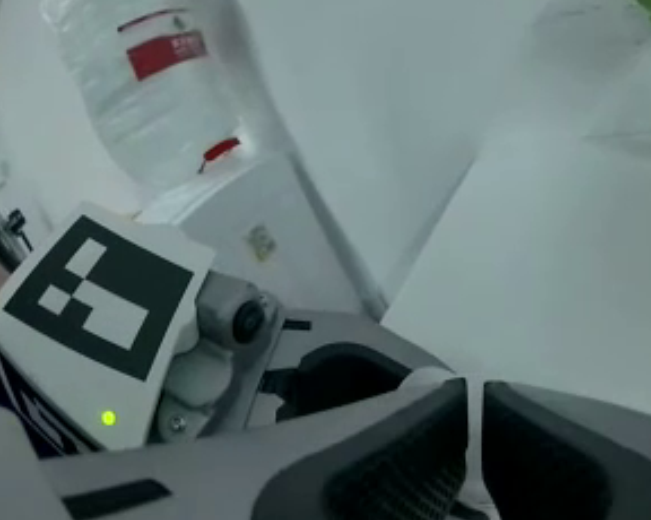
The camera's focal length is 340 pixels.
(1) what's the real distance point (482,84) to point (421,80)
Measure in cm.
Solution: 10.5
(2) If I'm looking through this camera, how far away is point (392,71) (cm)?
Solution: 52.2
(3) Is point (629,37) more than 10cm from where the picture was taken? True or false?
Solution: true
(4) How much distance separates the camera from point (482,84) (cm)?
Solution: 44.4
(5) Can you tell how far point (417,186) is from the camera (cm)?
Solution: 64.9
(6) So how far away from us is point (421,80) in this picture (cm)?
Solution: 50.2
